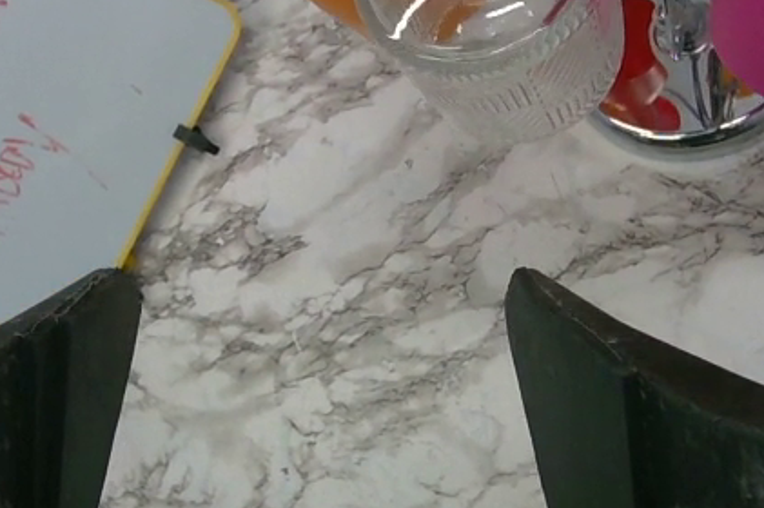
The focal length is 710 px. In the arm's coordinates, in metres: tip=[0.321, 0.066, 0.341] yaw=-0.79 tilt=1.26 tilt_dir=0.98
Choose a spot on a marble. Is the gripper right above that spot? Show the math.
Marble: pixel (322, 463)
Going straight down, the gripper lands at: (642, 382)
Offset right in the image ≈ -0.225 m
Offset up in the image ≈ -0.043 m
Image right, in the arm's axes = (cos(yaw), sin(yaw)) = (cos(-0.79), sin(-0.79)) = (0.704, -0.710)
Image up, in the arm's axes = (-sin(yaw), cos(yaw)) = (0.710, 0.704)
Move = offset right · image right + offset up · image up = -0.225 · (0.704, -0.710) + (-0.043) · (0.710, 0.704) = (-0.189, 0.129) m
New position = tip + move = (0.321, 0.066) + (-0.189, 0.129) = (0.132, 0.195) m
Distance to move = √((-0.189)² + 0.129²) = 0.229 m
Lined up (within 0.02 m)? 0.229 ≥ 0.02, so no
